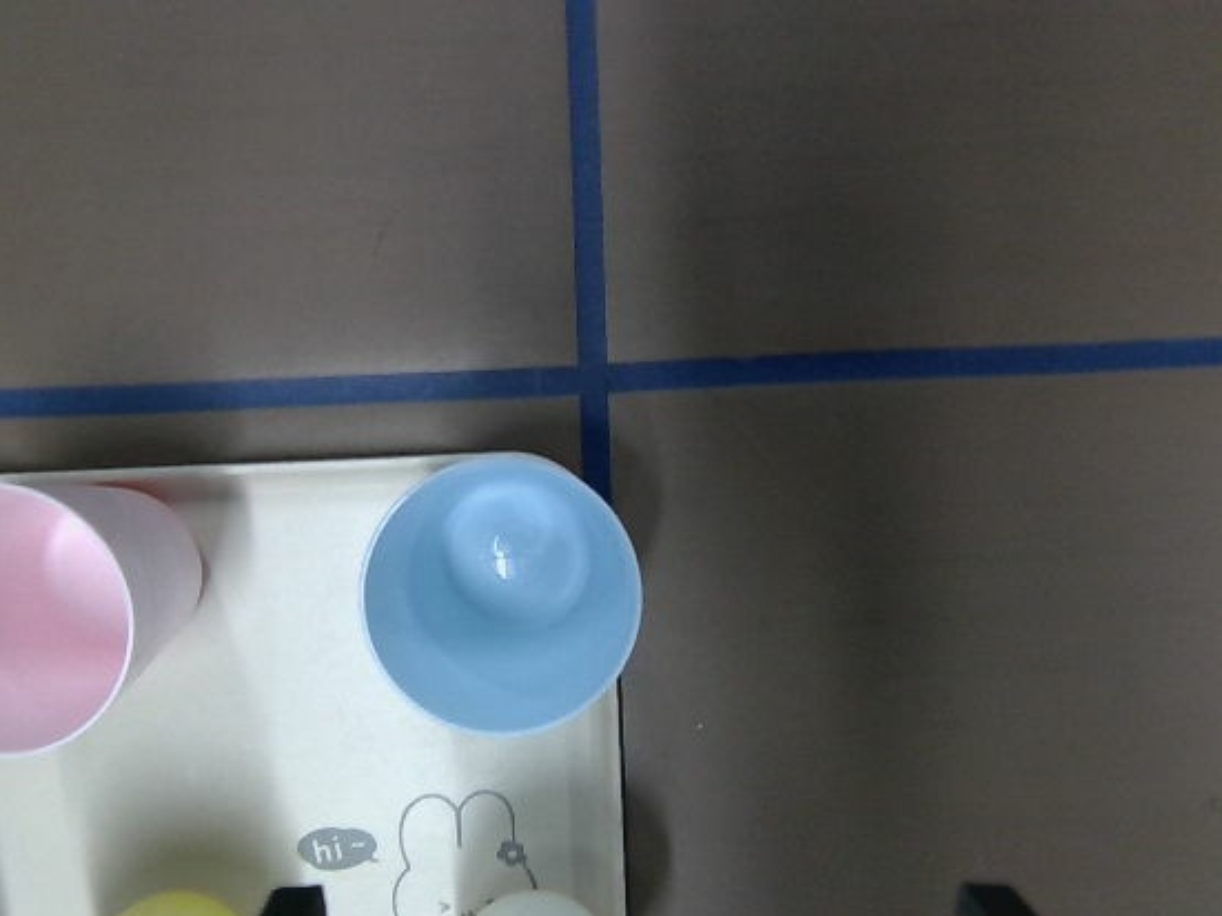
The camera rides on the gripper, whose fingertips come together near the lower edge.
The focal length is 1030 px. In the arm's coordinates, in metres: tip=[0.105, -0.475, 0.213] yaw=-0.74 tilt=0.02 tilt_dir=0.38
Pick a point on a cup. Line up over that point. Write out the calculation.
Cup: at (16, 604)
Where the gripper would land: (616, 701)
Offset right in the picture ≈ -0.193 m
Offset up in the picture ≈ 0.022 m
Picture right, in the arm's axes = (cos(yaw), sin(yaw)) = (cos(-0.74), sin(-0.74)) = (0.738, -0.674)
Picture up, in the arm's axes = (-sin(yaw), cos(yaw)) = (0.674, 0.738)
Move = offset right × picture right + offset up × picture up = -0.193 × (0.738, -0.674) + 0.022 × (0.674, 0.738) = (-0.128, 0.146) m
New position = tip + move = (0.105, -0.475) + (-0.128, 0.146) = (-0.023, -0.329) m
Length of the move = √((-0.128)² + 0.146²) = 0.194 m
Lined up already (within 0.02 m)? 0.194 ≥ 0.02, so no
